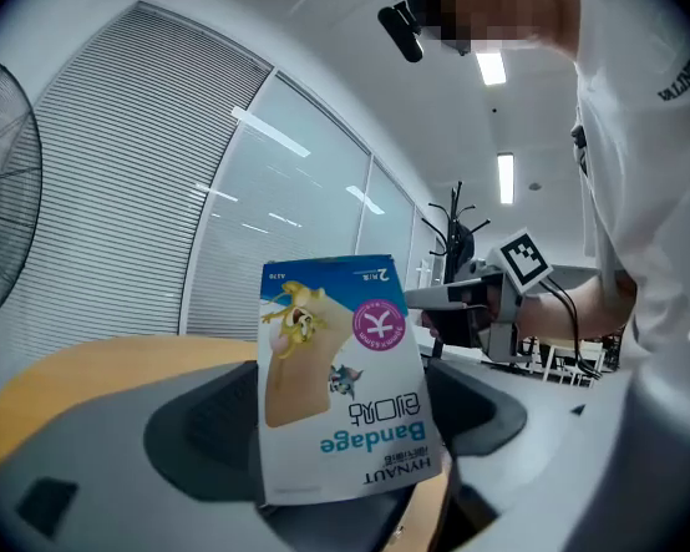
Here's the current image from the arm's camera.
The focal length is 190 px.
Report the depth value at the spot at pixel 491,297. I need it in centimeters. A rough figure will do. 19 centimeters from the camera.
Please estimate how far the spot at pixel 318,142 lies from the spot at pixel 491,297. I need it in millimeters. Just about 1439 millimeters.
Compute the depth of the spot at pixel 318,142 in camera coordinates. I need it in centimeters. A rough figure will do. About 117 centimeters.
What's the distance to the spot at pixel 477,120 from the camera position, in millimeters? Roughly 1664 millimeters.
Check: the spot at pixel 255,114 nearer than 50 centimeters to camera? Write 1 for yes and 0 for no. 0
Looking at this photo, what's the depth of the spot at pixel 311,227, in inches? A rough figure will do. It's 49 inches away.
